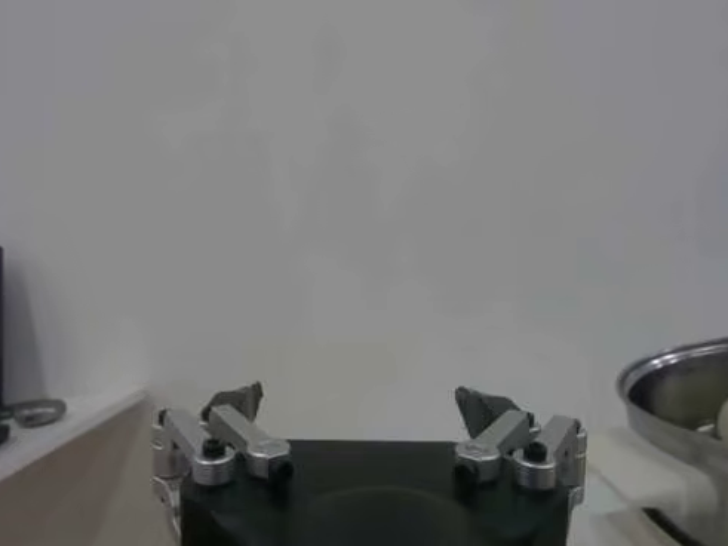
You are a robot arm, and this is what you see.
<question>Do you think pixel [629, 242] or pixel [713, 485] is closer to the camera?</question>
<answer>I'd say pixel [713, 485].</answer>
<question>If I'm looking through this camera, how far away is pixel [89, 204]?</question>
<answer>It's roughly 732 millimetres from the lens.</answer>
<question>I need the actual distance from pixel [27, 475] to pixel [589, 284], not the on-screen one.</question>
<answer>The distance is about 915 millimetres.</answer>
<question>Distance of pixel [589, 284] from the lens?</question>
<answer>669 millimetres from the camera.</answer>
